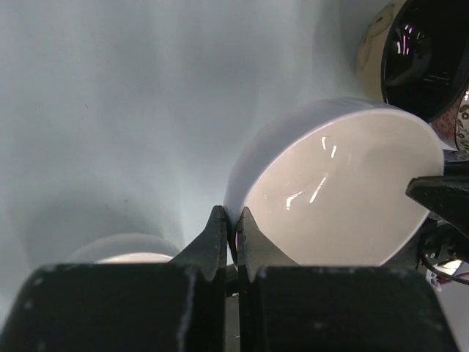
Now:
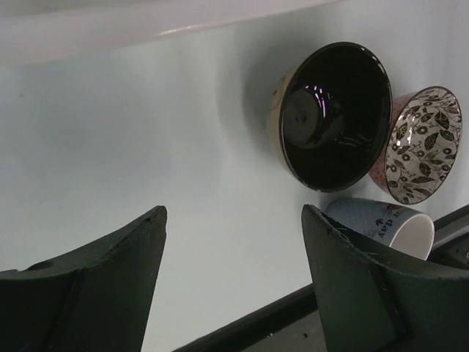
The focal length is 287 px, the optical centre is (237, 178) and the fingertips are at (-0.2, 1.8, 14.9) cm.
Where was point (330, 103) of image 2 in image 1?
[418, 41]
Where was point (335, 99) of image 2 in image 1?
[427, 37]
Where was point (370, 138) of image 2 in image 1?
[449, 78]
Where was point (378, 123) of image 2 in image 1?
[460, 59]
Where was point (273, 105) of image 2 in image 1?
[374, 33]
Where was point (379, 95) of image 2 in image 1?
out of view
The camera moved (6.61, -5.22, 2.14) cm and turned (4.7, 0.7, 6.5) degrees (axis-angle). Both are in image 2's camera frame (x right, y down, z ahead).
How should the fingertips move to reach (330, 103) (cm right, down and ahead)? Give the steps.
In image 1: (418, 41)
Lens distortion: small
With the camera's turn undone = (418, 41) rotated by (-4.7, -0.7, -6.5) degrees = (392, 51)
Disparity in x = 392 − 330 = 62 px
Pixels from centre = 392 − 237 = 155 px
Depth = (focal length × move right − pixels from centre × move ahead) / disparity = (287 × 6.61 − 155 × 2.14) / 62 = (1897.07 − 331.7) / 62 = 1565.37 / 62 = 25.2 cm
Right of the camera = (x − centre x) × depth / focal length = (330 − 237) × 25.2 / 287 = 8.2 cm
Down from the camera = (y − centre y) × depth / focal length = (103 − 178) × 25.2 / 287 = -6.6 cm
Offset = (right, down, depth) − fingertips = (8.2, -6.6, 25.2) − (-0.2, 1.8, 14.9) = (8.4, -8.4, 10.3) cm
If I closed now, would that point be between the fingertips? no
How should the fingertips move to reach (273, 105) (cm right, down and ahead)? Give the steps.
In image 1: (374, 33)
Lens distortion: small
With the camera's turn undone = (374, 33) rotated by (-4.7, -0.7, -6.5) degrees = (349, 49)
Disparity in x = 349 − 273 = 76 px
Pixels from centre = 349 − 237 = 112 px
Depth = (focal length × move right − pixels from centre × move ahead) / disparity = (287 × 6.61 − 112 × 2.14) / 76 = (1897.07 − 239.68) / 76 = 1657.39 / 76 = 21.8 cm
Right of the camera = (x − centre x) × depth / focal length = (273 − 237) × 21.8 / 287 = 2.7 cm
Down from the camera = (y − centre y) × depth / focal length = (105 − 178) × 21.8 / 287 = -5.5 cm
Offset = (right, down, depth) − fingertips = (2.7, -5.5, 21.8) − (-0.2, 1.8, 14.9) = (2.9, -7.3, 6.9) cm
If I closed now, would that point be between the fingertips? no
